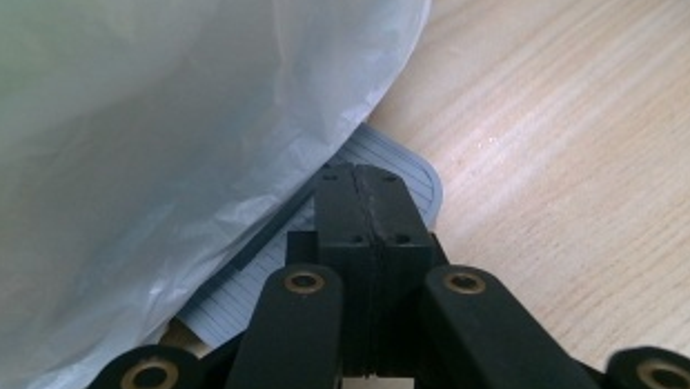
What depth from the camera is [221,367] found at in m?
0.062

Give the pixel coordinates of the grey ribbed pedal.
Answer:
(417,181)

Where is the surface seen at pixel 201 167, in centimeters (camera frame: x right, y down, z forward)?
(-2.5, -0.5, 8.3)

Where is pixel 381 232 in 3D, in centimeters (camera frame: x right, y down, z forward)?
(0.6, 0.6, 7.8)

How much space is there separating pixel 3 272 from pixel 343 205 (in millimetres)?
52

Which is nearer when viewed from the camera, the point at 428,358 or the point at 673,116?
the point at 428,358

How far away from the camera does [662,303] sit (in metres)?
0.111

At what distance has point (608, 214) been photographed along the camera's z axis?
4.93 inches

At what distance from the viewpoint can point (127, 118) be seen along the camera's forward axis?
62 millimetres

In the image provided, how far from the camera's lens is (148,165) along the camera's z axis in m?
0.072

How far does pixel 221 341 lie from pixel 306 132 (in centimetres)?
4.5

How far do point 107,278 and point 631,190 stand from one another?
124mm

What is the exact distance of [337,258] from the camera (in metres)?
0.075

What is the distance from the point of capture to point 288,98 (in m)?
0.092

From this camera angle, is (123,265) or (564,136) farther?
(564,136)

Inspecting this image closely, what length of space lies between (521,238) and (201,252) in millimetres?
79

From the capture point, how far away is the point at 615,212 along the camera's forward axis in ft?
0.411

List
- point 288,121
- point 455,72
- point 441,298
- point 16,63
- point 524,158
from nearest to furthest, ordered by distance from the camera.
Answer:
point 16,63 < point 441,298 < point 288,121 < point 524,158 < point 455,72
